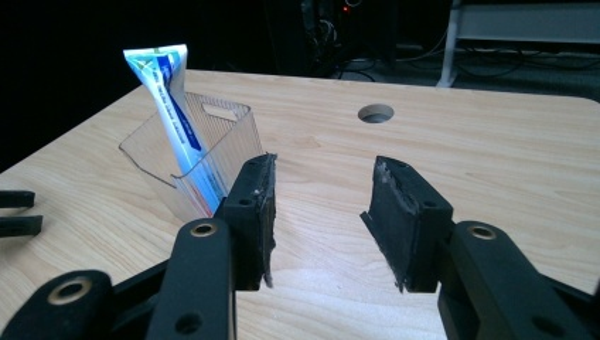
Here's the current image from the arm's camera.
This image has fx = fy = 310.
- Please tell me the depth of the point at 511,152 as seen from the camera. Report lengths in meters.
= 0.330
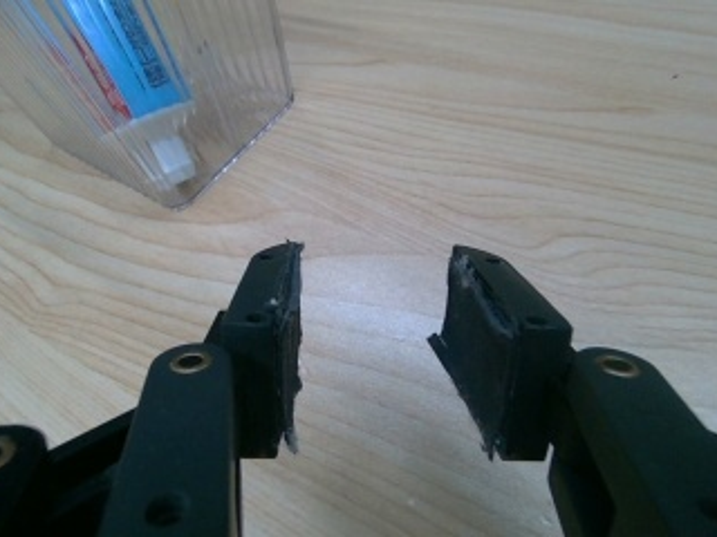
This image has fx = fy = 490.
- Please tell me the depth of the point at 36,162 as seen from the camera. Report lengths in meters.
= 0.224
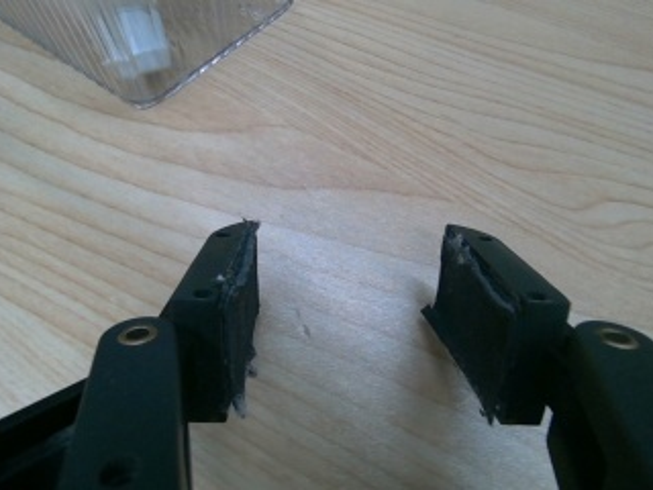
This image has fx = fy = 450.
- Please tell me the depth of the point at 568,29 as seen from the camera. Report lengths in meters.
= 0.169
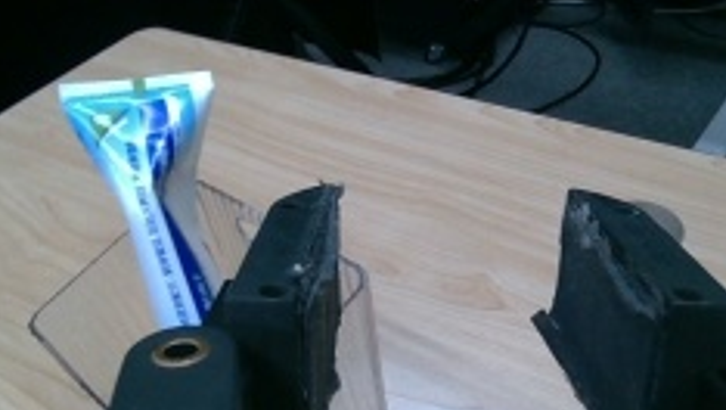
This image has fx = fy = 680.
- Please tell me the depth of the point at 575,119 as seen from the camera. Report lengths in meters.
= 1.528
